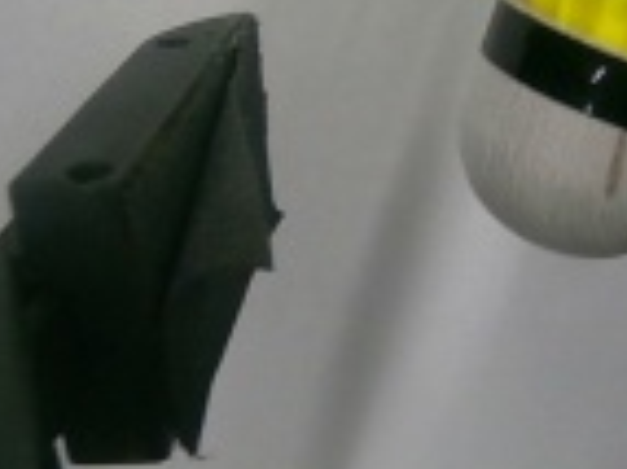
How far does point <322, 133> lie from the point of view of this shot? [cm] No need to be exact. 18 cm
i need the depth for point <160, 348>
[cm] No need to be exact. 9 cm
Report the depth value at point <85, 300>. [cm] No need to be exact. 8 cm
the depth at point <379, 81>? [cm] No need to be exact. 18 cm
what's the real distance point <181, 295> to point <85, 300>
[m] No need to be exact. 0.01 m
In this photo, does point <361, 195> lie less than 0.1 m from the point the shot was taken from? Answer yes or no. No
